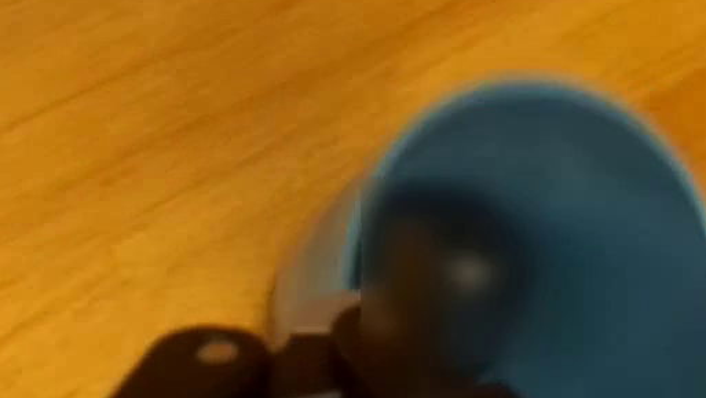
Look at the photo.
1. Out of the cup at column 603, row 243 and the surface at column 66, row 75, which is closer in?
Should be the cup at column 603, row 243.
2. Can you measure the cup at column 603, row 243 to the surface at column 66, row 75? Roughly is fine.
~12 centimeters
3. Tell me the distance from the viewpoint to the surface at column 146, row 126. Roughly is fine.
Estimated at 23 centimeters.
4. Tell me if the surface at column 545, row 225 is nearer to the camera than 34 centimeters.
Yes
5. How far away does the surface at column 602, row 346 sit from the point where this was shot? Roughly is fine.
Somewhere near 20 centimeters.
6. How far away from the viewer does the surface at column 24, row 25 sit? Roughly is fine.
Estimated at 23 centimeters.
